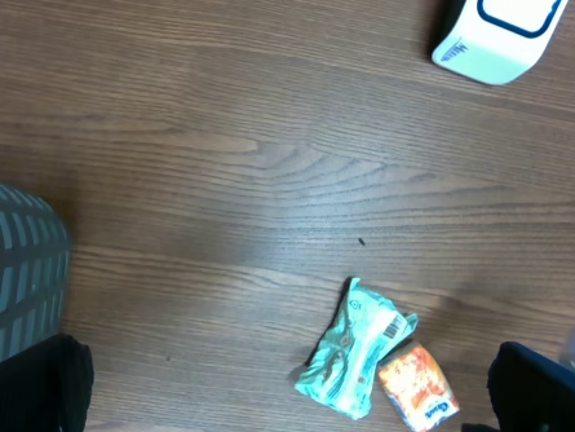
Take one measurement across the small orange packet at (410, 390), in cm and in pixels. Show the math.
Actual size: about 5.6 cm
Edges: (392, 402), (442, 372)
Size in the image = sqrt((442 - 392)^2 + (402 - 372)^2) = 58 px
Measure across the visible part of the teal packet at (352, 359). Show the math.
Actual size: about 11.1 cm
Edges: (327, 405), (386, 299)
Size in the image = sqrt((386 - 327)^2 + (405 - 299)^2) = 121 px
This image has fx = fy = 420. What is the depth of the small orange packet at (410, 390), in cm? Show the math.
Depth = focal length * actual size / size in the image = 420 * 5.6 / 58 = 40.6 cm
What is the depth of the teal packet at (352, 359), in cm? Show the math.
Depth = focal length * actual size / size in the image = 420 * 11.1 / 121 = 38.5 cm
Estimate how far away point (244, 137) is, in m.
0.410
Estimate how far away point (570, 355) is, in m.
0.292
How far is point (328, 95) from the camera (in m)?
0.422
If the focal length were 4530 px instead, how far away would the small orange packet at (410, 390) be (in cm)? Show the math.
Depth = focal length * actual size / size in the image = 4530 * 5.6 / 58 = 437.4 cm
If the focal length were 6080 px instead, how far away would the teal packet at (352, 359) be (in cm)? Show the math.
Depth = focal length * actual size / size in the image = 6080 * 11.1 / 121 = 557.8 cm
